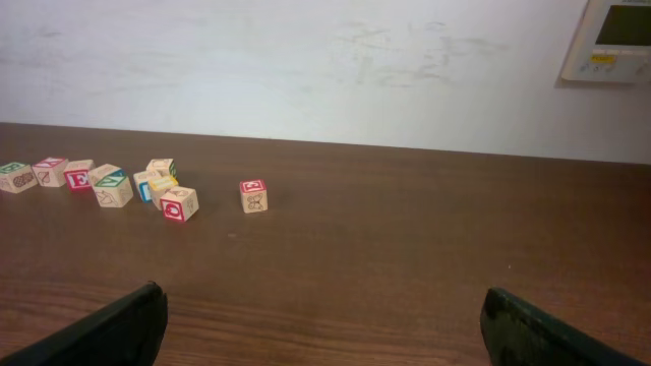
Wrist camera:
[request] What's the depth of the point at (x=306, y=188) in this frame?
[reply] Approx. 47.7 cm
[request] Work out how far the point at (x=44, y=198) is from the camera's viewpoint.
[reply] Approx. 43.1 cm
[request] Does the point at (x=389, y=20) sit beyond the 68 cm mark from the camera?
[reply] No
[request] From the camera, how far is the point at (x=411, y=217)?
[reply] Approx. 42.5 cm
